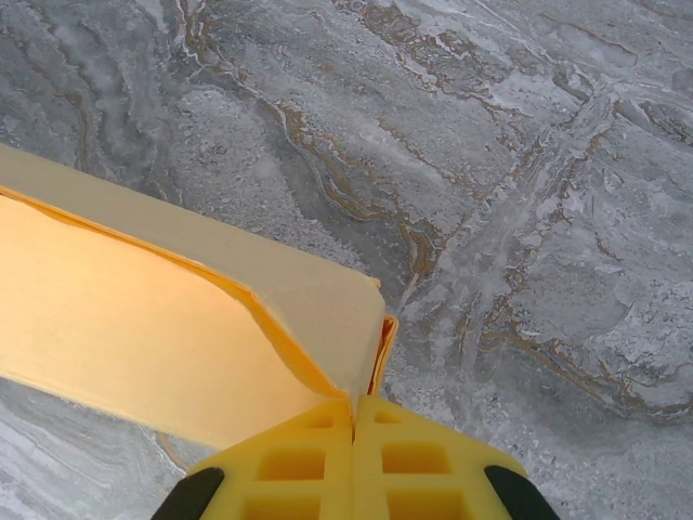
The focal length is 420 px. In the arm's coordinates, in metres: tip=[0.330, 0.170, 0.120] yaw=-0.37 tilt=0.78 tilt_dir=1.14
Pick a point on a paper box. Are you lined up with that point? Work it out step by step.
Paper box: pixel (130, 325)
Spot straight below the gripper: (338, 414)
Gap right in the image ~ -0.050 m
Gap up in the image ~ 0.020 m
Image right, in the arm's axes = (cos(yaw), sin(yaw)) = (cos(-0.37), sin(-0.37)) = (0.932, -0.362)
Image up, in the arm's axes = (-sin(yaw), cos(yaw)) = (0.362, 0.932)
Move = gap right * image right + gap up * image up = -0.050 * (0.932, -0.362) + 0.020 * (0.362, 0.932) = (-0.039, 0.037) m
Target = tip + move = (0.330, 0.170) + (-0.039, 0.037) = (0.291, 0.207) m
Distance to move = sqrt((-0.039)**2 + 0.037**2) = 0.054 m
Lined up (within 0.02 m)? 0.054 >= 0.02, so no
